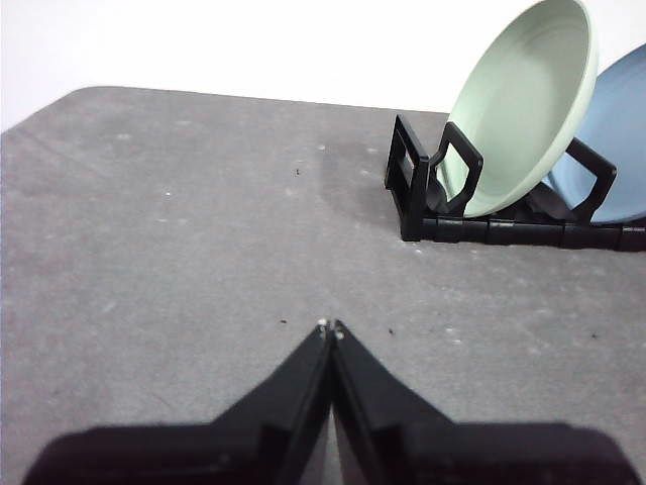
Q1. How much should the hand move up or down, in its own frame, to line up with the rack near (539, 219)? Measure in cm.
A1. 6.0 cm down

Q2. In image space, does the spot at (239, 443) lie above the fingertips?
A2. no

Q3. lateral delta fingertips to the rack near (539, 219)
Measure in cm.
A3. 19.7 cm right

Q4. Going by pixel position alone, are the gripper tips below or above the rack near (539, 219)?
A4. below

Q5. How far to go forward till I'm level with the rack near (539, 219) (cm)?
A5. about 30.1 cm

